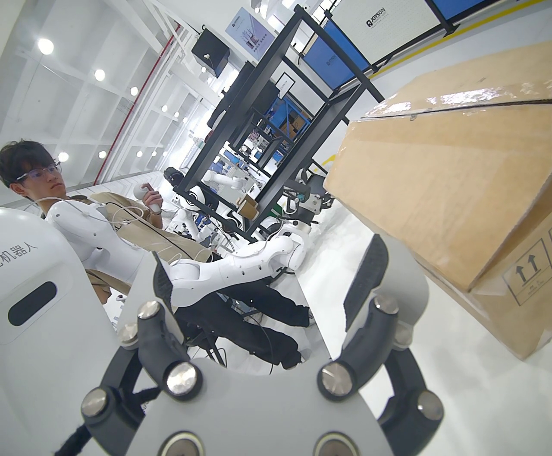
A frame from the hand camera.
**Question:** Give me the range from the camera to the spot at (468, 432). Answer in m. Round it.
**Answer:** 0.17 metres

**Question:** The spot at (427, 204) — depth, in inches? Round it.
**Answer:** 6 inches

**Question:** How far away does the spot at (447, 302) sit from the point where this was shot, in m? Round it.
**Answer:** 0.26 metres

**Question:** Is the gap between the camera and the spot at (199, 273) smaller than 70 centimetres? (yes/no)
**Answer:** yes

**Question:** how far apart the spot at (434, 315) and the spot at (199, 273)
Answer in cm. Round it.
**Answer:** 51 centimetres

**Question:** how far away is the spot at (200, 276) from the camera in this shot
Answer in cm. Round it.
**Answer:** 56 centimetres

